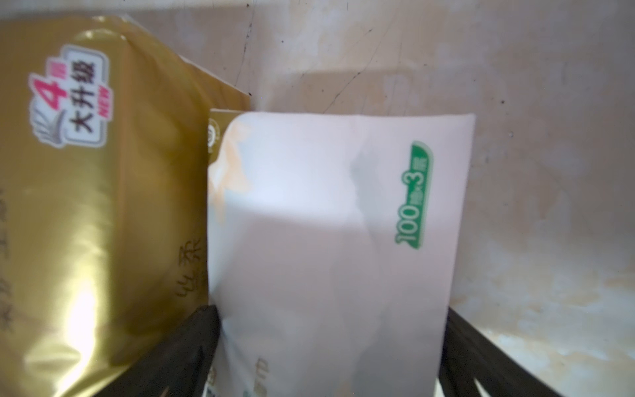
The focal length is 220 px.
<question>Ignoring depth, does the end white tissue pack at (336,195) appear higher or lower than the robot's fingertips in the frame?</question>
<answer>higher</answer>
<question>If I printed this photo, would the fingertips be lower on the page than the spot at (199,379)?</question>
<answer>no</answer>
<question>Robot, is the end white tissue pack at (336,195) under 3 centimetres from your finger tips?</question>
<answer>no</answer>
